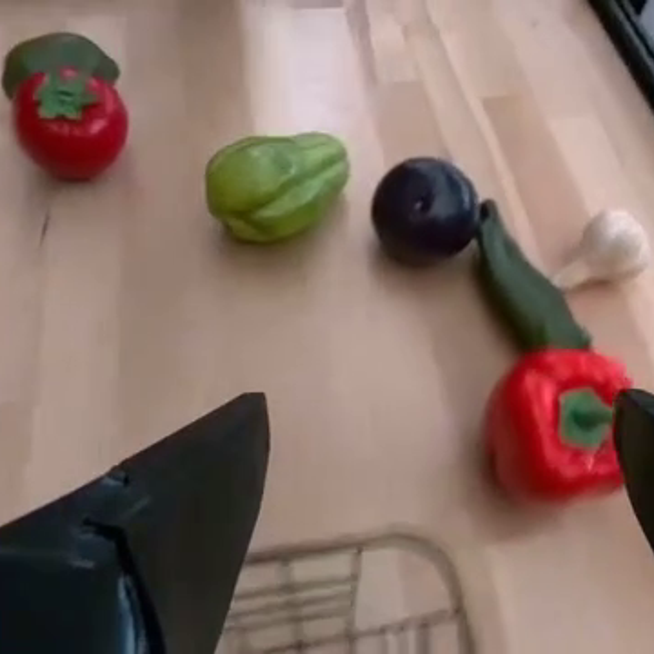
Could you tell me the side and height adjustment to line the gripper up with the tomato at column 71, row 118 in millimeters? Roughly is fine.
206 left; 50 up
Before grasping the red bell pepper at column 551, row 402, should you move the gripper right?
Yes
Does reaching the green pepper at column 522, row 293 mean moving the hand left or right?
right
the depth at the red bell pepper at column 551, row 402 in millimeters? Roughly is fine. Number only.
275
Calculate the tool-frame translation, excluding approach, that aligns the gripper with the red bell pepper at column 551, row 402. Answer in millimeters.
70 right; 74 down
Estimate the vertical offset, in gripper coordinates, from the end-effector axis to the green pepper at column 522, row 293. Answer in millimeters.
52 down
